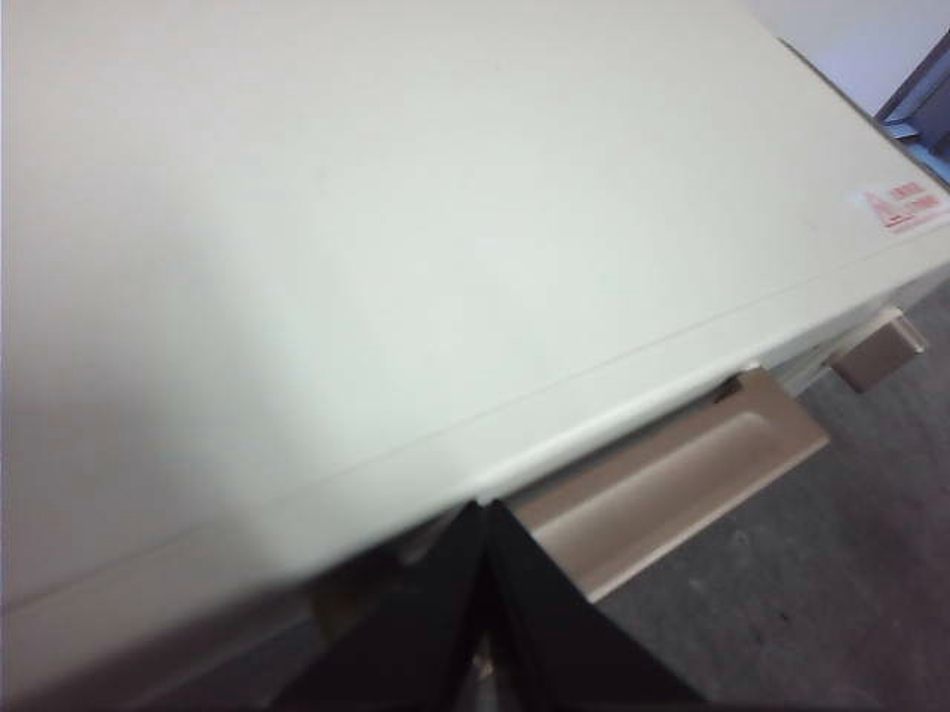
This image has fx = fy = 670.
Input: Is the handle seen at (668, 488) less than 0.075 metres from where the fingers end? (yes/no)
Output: Yes
